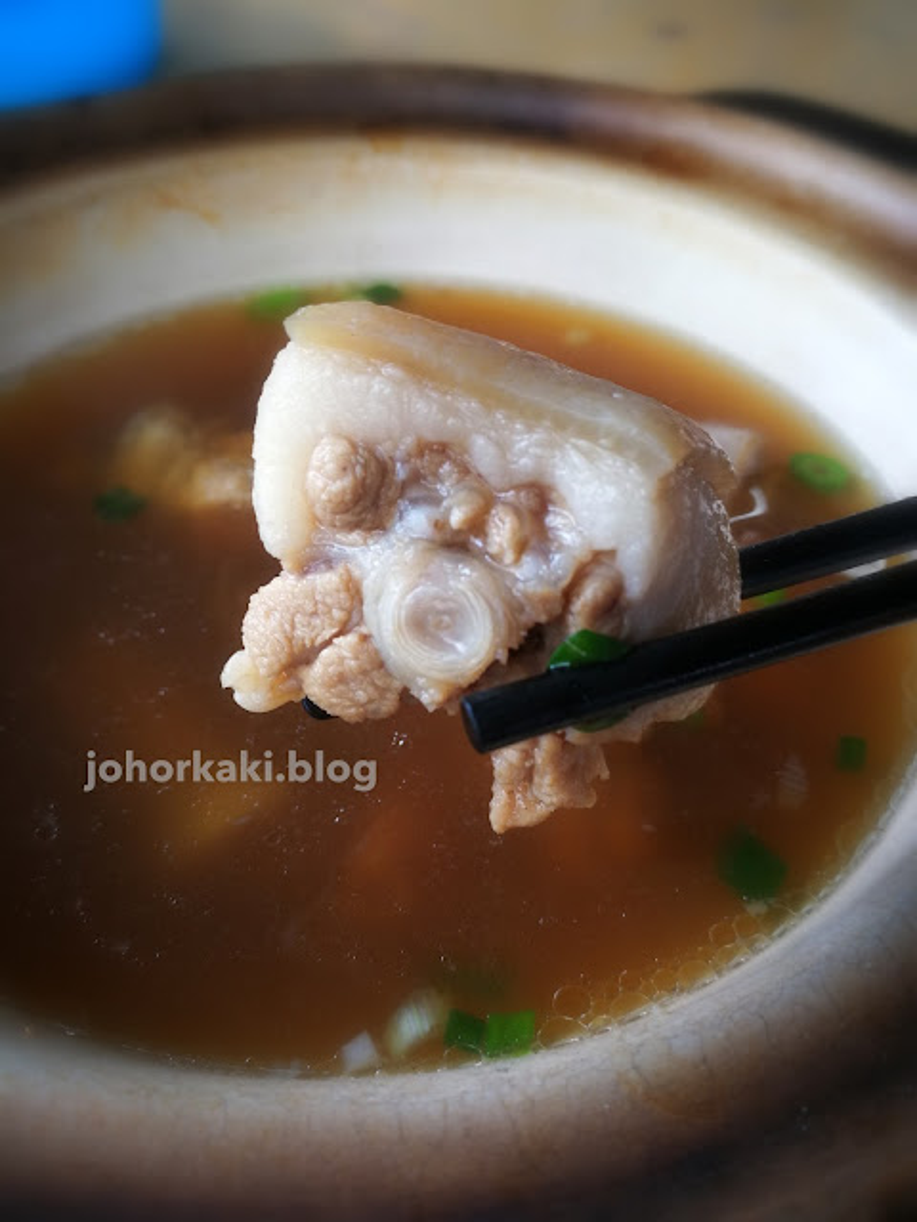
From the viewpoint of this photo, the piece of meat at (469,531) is 6.2 inches away.
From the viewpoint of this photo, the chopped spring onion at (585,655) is 6.0 inches away.
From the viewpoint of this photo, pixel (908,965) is 6.0 inches away.
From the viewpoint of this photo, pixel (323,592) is 6.4 inches away.
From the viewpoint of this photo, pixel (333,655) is 6.4 inches away.
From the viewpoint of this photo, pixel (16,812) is 7.9 inches away.
